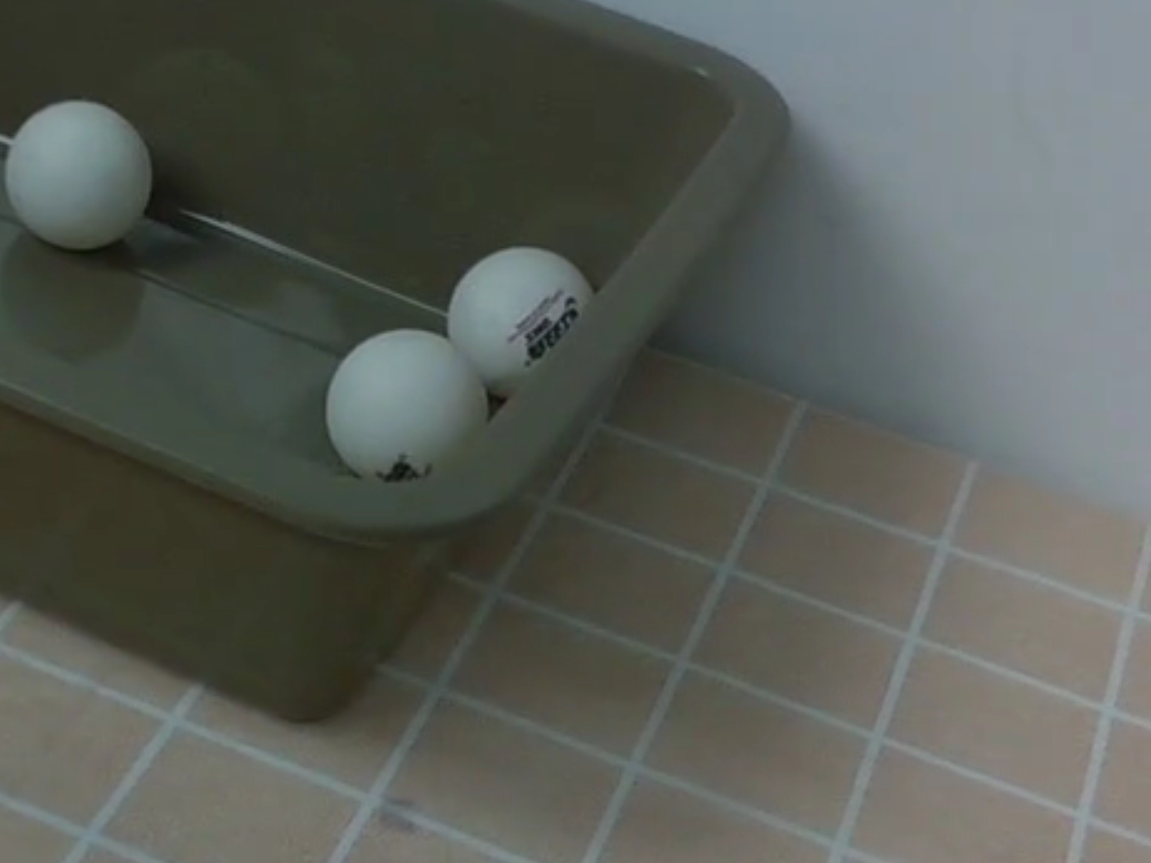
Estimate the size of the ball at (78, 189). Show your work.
Physical size ≈ 3.9 cm
Edges: (78, 103), (78, 249)
Size in the image = 249 - 103 = 146 px
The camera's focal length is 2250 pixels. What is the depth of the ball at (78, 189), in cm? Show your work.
Distance from the camera = focal length * physical size / size in the image = 2250 * 3.9 / 146 = 60.1 cm
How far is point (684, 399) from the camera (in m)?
0.623
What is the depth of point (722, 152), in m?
0.544
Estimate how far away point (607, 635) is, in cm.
54.3
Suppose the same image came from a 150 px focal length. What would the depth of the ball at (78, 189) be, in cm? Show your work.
Distance from the camera = focal length * physical size / size in the image = 150 * 3.9 / 146 = 4.0 cm
